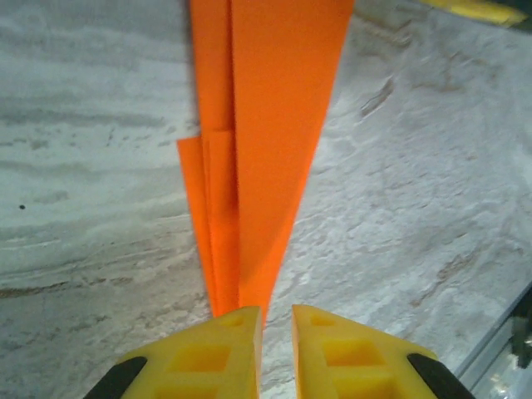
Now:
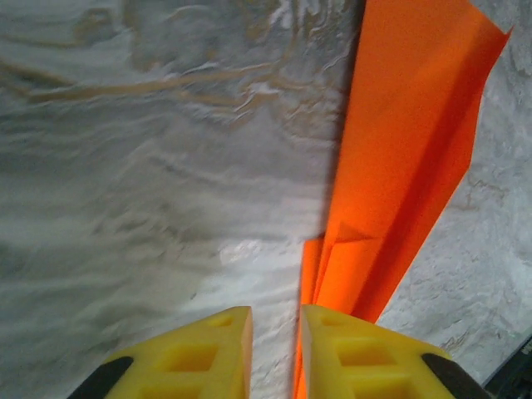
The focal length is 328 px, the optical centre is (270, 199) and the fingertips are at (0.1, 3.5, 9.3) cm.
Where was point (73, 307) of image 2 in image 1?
out of view
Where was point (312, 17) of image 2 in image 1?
out of view
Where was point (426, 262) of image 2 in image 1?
[401, 159]
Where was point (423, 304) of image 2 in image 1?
[409, 215]
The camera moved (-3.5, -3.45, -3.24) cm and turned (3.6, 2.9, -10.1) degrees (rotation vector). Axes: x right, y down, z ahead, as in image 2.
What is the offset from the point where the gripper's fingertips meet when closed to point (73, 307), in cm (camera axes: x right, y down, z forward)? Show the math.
Match in image 1: out of view, so can't triangulate
Estimated depth: about 8.3 cm
Right of the camera = (x - centre x) * depth / focal length = (73 - 270) * 8.3 / 328 = -5.0 cm
Down from the camera = (y - centre y) * depth / focal length = (307 - 199) * 8.3 / 328 = 2.7 cm
From the fingertips = (right, down, depth) - fingertips = (-5.0, 2.7, 8.3) - (0.1, 3.5, 9.3) = (-5.1, -0.8, -1.0) cm
Between the fingers? no
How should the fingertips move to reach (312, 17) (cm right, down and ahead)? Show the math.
Match in image 1: out of view, so can't triangulate
Estimated depth: about 10.4 cm
Right of the camera = (x - centre x) * depth / focal length = (312 - 270) * 10.4 / 328 = 1.3 cm
Down from the camera = (y - centre y) * depth / focal length = (17 - 199) * 10.4 / 328 = -5.8 cm
From the fingertips = (right, down, depth) - fingertips = (1.3, -5.8, 10.4) - (0.1, 3.5, 9.3) = (1.2, -9.3, 1.1) cm
Between the fingers? no
